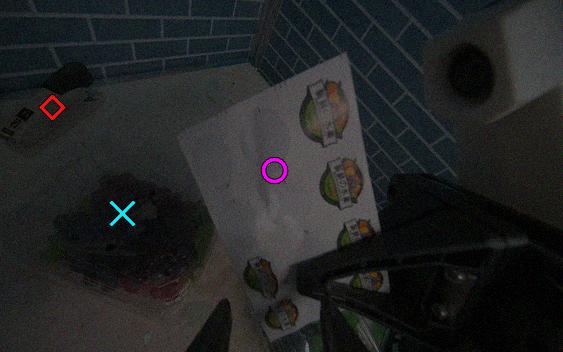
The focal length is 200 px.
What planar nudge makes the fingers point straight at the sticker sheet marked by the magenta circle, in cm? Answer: Left by 0 centimeters; up by 5 centimeters
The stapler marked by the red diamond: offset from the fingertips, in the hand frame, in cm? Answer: Left by 33 centimeters; up by 6 centimeters; forward by 25 centimeters
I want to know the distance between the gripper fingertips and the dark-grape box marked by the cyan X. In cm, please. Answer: 23 centimeters
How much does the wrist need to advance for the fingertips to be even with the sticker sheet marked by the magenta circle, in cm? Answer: 2 centimeters
